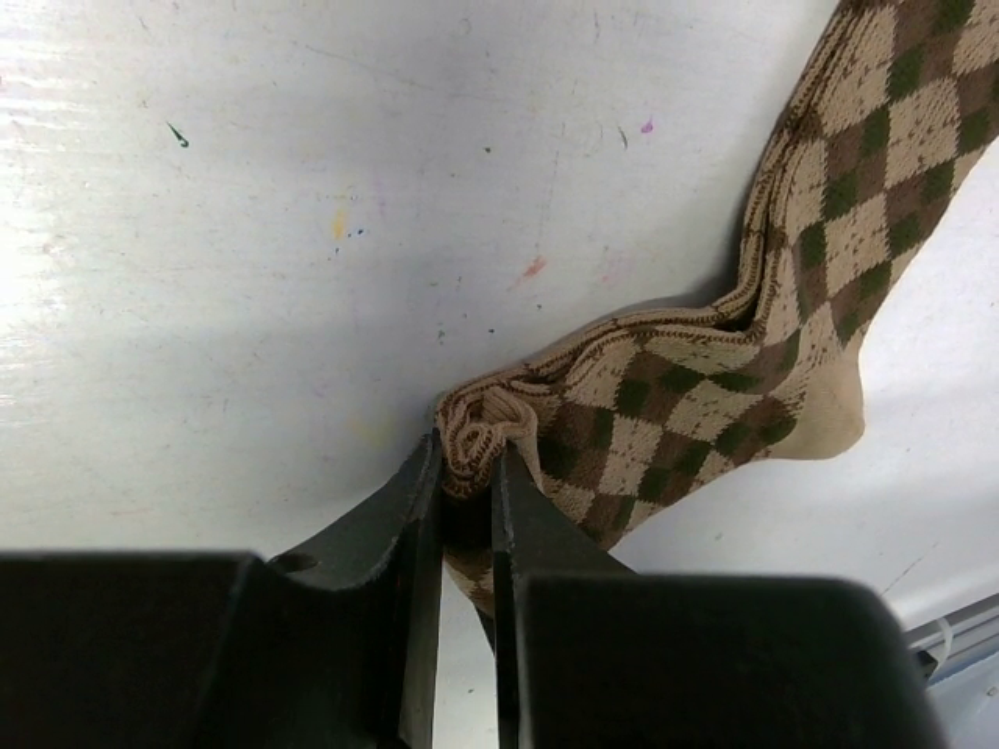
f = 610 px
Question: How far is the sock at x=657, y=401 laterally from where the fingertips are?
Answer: 5.1 cm to the right.

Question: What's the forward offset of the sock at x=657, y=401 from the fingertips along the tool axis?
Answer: About 2.4 cm.

